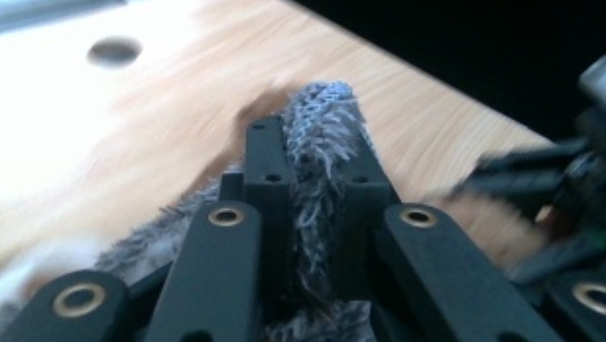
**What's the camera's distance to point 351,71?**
46.7 cm

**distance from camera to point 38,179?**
29.2 cm

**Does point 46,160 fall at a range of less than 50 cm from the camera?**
Yes

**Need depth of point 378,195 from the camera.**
8.7 cm

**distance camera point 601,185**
20.2 cm

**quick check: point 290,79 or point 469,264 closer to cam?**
Point 469,264

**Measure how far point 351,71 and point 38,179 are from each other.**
32.0 cm

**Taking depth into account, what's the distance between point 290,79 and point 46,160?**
23.8 cm

